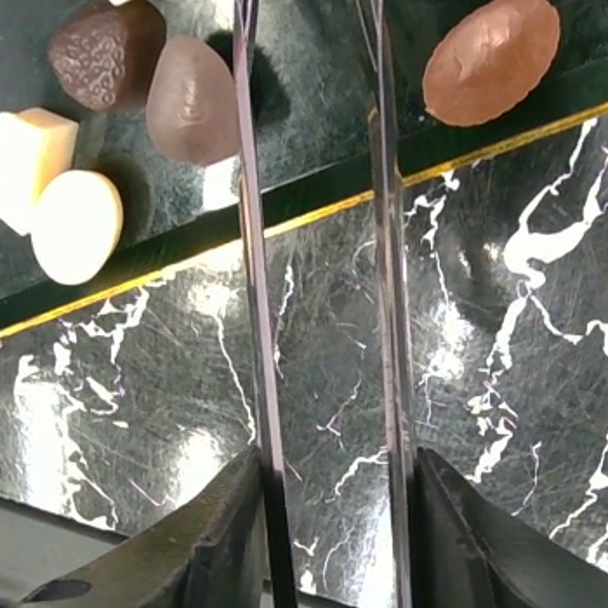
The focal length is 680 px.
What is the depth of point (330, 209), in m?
0.197
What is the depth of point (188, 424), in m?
0.277
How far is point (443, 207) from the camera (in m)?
0.213
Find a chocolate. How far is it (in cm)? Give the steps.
Position in the image: (497, 54)
Endpoints: (457, 25), (526, 94)
Apparent span = sqrt((526 - 457)**2 + (94 - 25)**2) = 98 px
Actual span ~ 2.4 cm
Depth = focal length * actual span / apparent span = 680 * 2.4 / 98 = 16.7 cm
